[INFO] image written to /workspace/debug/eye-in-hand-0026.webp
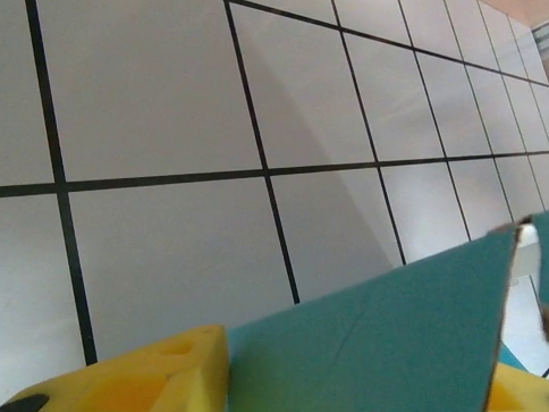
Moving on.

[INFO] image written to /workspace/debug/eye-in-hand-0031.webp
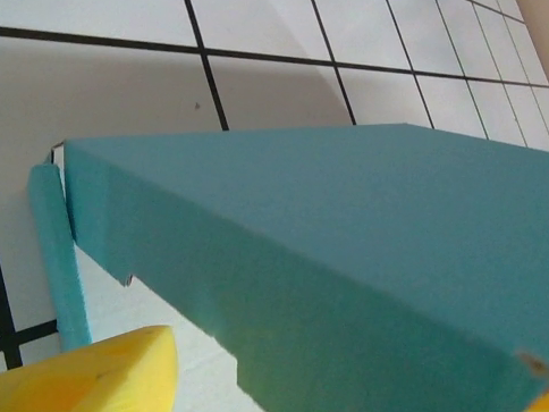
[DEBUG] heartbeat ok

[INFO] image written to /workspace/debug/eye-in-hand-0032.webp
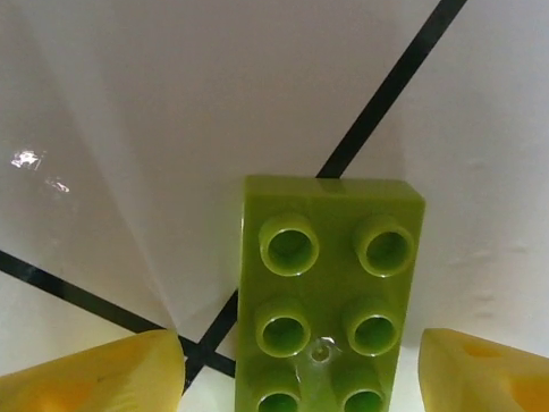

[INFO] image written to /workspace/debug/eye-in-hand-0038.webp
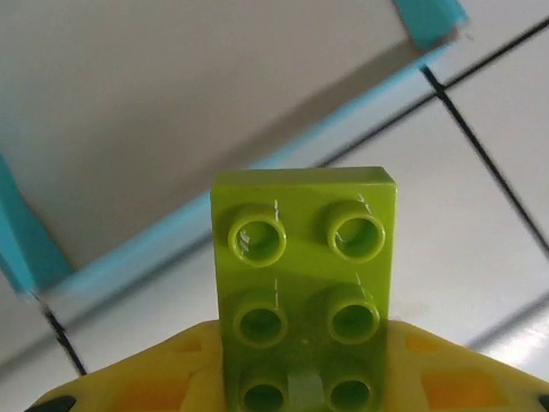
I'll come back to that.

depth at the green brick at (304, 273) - 0.08 m
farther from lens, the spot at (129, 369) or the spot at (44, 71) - the spot at (44, 71)
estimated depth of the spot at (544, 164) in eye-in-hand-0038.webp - 0.19 m
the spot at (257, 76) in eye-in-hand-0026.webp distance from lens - 0.24 m
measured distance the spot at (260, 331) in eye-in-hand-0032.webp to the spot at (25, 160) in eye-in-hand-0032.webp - 0.05 m
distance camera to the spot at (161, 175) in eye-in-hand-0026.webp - 0.19 m
